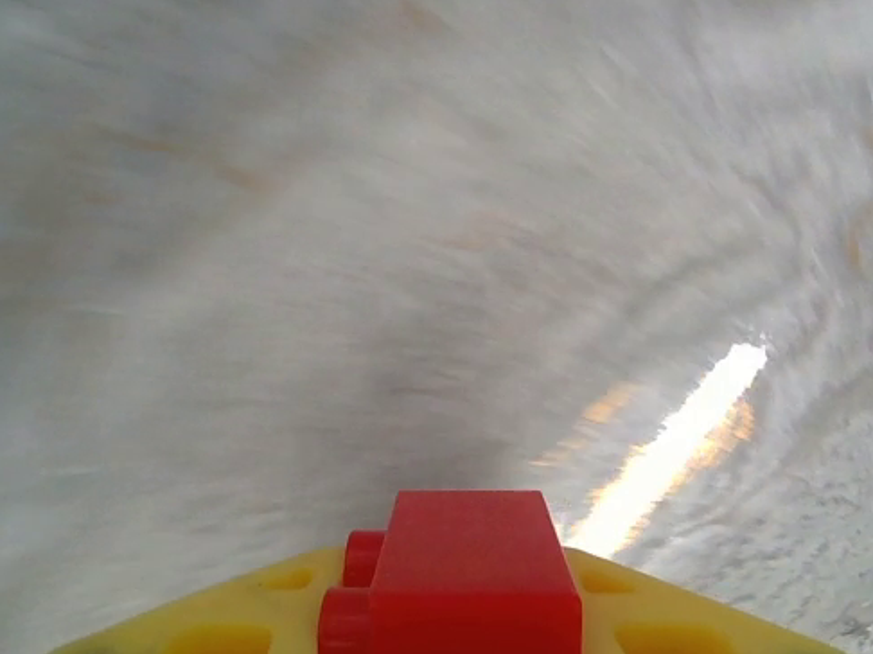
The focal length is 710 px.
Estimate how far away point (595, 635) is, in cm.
6.8
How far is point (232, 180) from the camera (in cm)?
15.0
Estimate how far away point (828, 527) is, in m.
0.16
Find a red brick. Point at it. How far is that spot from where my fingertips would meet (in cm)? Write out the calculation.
Where the fingertips would meet: at (446, 589), depth: about 9.3 cm
Red brick: at (464, 611), depth: about 6.5 cm
Forward = object depth - fingertip depth = 6.5 - 9.3 = -2.8 cm
Right of the fingertips: about 0.1 cm
Down from the fingertips: about -0.8 cm
Distance = sqrt(forward^2 + right^2 + down^2) = sqrt((-2.8)^2 + 0.1^2 + (-0.8)^2) = 2.9 cm
